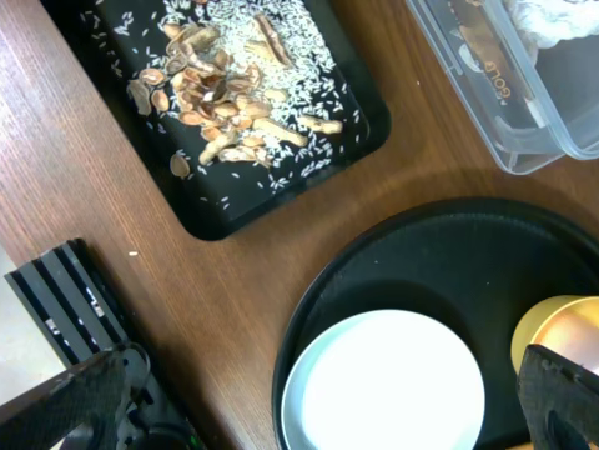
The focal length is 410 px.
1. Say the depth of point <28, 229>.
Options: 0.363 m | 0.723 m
0.363 m
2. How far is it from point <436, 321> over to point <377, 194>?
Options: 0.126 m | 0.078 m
0.126 m
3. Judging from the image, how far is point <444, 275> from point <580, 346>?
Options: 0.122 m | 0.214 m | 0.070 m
0.122 m
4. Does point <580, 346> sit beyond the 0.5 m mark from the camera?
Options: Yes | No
No
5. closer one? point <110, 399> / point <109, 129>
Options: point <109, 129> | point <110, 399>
point <110, 399>
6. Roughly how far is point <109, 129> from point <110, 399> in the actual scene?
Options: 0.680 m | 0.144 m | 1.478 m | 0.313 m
0.313 m
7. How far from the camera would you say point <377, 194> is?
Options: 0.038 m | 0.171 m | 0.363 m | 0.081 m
0.363 m
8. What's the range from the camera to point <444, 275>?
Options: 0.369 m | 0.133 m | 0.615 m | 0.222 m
0.369 m
